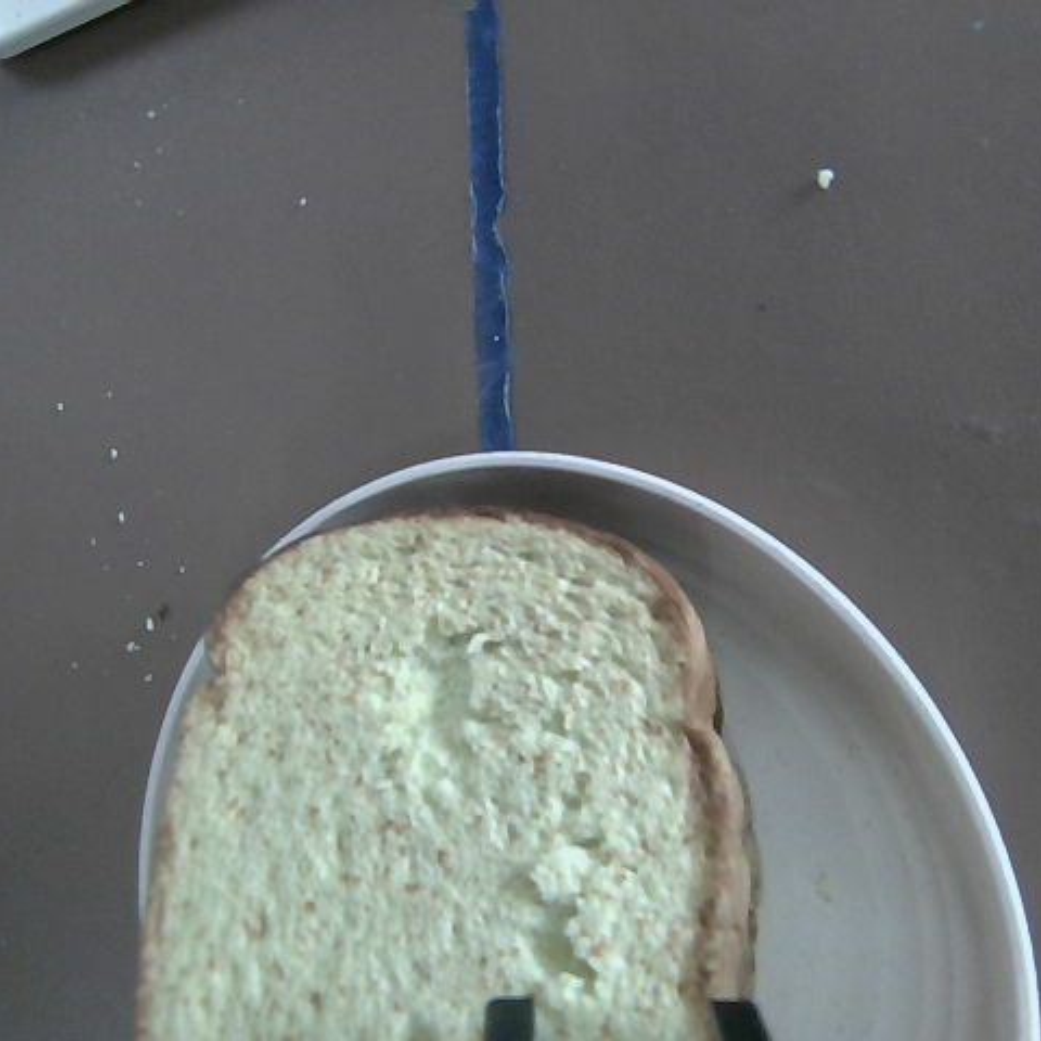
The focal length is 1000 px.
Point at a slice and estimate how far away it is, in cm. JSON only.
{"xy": [454, 792], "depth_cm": 18.5}
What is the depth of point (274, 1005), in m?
0.19
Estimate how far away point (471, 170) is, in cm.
25.0
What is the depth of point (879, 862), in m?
0.20
